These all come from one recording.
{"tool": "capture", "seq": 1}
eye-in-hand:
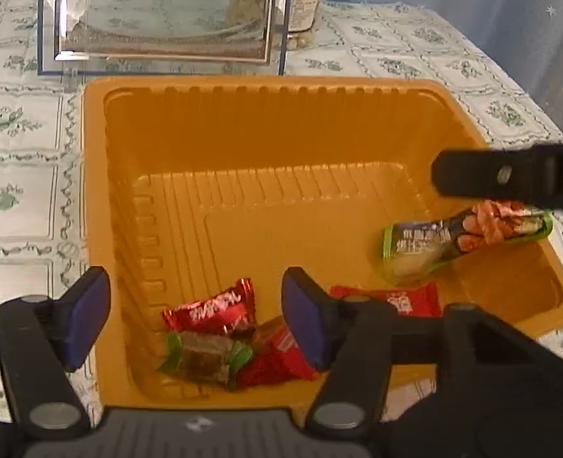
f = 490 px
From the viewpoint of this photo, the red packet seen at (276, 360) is 0.22 m away.
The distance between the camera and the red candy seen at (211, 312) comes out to 0.25 m.
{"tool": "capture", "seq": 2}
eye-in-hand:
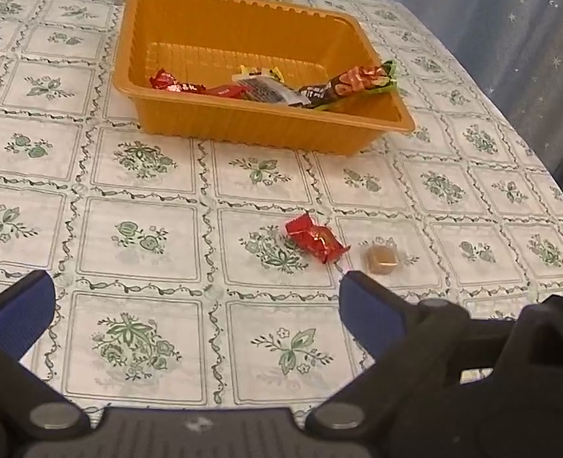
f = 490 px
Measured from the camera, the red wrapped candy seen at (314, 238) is 0.37 m away.
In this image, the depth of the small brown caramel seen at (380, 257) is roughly 0.38 m.
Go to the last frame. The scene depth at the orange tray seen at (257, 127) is 0.42 m.
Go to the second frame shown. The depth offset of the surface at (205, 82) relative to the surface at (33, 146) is 0.12 m.
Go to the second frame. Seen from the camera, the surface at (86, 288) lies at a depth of 0.30 m.
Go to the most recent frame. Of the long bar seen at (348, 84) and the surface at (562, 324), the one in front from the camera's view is the surface at (562, 324).
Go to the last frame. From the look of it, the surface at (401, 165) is 0.49 m from the camera.
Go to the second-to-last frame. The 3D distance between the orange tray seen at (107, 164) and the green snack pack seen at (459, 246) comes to 0.22 m.
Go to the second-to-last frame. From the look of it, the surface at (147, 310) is 0.26 m from the camera.
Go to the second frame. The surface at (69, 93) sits 0.42 m from the camera.
